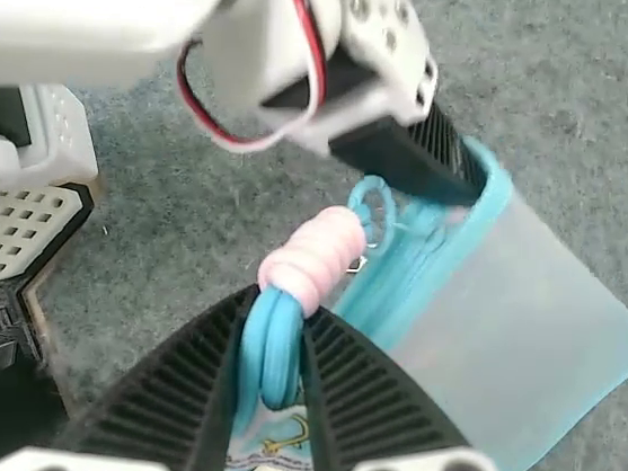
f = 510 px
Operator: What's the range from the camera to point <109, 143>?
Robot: 10.9 in
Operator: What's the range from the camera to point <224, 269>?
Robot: 11.3 in
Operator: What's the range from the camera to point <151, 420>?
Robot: 3.4 in
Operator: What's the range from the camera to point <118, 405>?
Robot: 3.5 in
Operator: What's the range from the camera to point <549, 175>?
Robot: 12.8 in
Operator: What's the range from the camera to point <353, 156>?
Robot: 5.5 in
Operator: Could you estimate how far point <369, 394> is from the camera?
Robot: 3.8 in
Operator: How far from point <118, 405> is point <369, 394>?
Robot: 1.8 in
